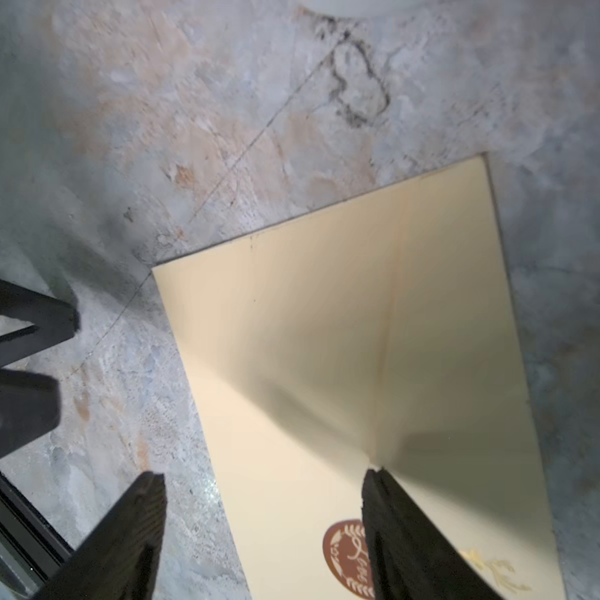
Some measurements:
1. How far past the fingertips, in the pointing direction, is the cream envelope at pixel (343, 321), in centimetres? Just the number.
2.4
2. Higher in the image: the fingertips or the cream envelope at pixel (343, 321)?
the cream envelope at pixel (343, 321)
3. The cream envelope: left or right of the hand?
right
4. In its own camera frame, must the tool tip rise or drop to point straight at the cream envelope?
up
